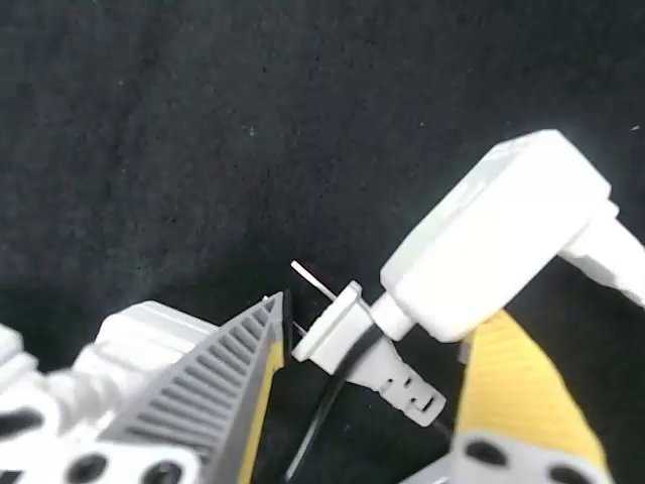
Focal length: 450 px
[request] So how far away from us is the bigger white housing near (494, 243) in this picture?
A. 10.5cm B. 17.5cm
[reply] A
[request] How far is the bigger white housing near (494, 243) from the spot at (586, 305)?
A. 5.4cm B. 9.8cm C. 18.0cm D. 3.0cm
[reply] A
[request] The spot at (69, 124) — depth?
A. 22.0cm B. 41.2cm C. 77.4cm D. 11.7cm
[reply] D
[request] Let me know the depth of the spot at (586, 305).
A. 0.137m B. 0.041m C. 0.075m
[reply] A
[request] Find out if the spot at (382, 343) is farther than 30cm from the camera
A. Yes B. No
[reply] B
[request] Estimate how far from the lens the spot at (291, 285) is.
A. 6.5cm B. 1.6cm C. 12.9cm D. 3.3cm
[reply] C
